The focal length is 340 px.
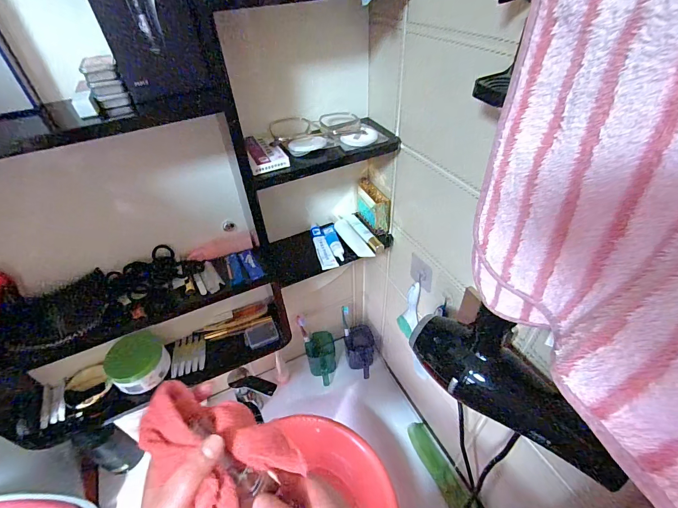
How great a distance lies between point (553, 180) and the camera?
8.31 inches

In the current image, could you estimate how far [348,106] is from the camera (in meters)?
0.574

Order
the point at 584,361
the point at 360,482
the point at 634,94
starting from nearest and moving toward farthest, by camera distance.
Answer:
the point at 634,94
the point at 584,361
the point at 360,482

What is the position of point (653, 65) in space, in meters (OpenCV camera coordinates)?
(0.138, -0.083, 0.149)

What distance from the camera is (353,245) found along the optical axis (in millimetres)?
611

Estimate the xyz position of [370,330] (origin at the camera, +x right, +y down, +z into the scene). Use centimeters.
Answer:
(8.4, 20.7, 91.0)

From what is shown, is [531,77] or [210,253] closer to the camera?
[531,77]

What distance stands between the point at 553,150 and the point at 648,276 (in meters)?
0.086

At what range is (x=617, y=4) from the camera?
0.521 ft

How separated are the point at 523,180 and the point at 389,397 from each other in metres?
0.753

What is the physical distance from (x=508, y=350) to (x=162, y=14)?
1.643ft

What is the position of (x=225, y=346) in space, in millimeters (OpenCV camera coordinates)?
(-226, 183, 670)

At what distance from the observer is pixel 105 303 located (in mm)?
503

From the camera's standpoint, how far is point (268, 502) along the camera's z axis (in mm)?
278

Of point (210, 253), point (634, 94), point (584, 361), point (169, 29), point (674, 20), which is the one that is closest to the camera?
point (674, 20)

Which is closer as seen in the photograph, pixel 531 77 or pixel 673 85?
pixel 673 85

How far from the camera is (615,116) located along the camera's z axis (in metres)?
0.169

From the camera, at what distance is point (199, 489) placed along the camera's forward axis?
258mm

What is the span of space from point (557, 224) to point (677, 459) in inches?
5.28

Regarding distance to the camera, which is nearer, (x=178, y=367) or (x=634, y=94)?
(x=634, y=94)

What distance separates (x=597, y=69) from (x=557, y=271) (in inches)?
5.30

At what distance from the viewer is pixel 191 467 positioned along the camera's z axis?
25.4 centimetres

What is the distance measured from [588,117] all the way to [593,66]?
0.080ft
